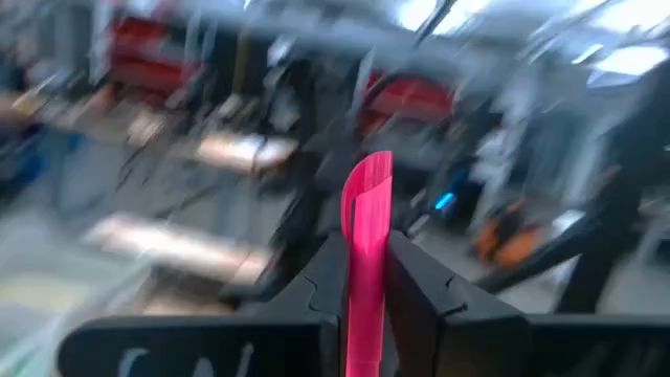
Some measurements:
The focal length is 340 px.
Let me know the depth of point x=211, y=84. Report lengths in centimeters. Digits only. 314
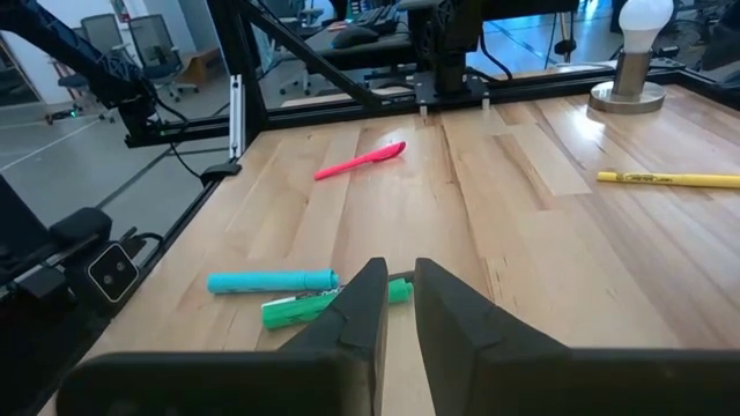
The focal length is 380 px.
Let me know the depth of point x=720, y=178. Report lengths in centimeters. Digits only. 37
